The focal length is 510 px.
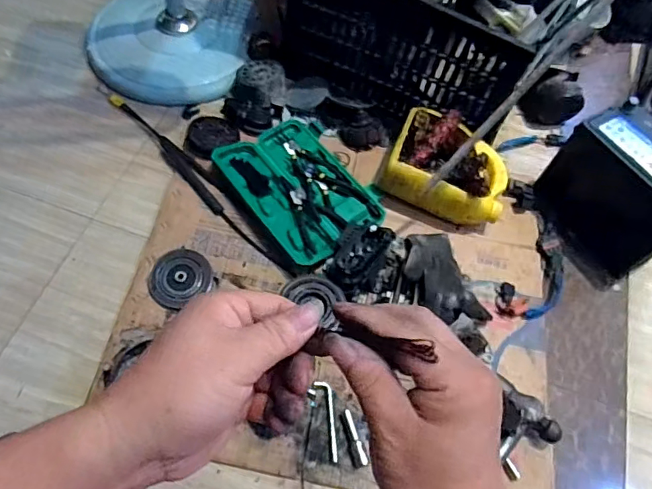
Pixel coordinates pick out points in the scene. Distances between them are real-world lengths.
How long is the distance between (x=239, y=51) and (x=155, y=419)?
40.72 inches

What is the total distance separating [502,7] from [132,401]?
39.80 inches

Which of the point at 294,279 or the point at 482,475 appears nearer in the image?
the point at 482,475

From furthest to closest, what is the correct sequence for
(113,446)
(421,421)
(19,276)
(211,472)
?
(19,276)
(211,472)
(421,421)
(113,446)

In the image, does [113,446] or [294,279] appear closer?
[113,446]

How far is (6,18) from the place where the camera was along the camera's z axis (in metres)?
1.166

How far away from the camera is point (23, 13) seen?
1181 millimetres

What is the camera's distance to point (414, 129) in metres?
0.963

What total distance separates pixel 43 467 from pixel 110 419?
1.33 inches

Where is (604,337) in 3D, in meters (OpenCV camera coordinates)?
(0.474, 0.158, 0.908)

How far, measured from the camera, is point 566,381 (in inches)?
33.82

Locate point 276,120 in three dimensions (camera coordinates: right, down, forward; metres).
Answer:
(-0.106, -0.263, 1.066)

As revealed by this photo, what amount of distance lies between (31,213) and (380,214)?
63.1cm

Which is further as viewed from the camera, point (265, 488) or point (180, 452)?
point (265, 488)

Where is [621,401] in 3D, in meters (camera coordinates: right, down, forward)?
(0.475, 0.253, 0.861)

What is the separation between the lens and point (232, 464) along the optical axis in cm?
73.9

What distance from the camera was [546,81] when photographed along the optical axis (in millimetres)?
1096

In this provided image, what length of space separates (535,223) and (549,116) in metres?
0.273

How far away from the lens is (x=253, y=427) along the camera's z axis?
756 mm

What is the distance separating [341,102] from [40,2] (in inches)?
32.56

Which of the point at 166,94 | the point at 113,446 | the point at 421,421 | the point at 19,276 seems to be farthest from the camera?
the point at 166,94

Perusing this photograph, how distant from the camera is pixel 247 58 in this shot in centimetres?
113.4

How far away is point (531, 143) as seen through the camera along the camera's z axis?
1.116 meters
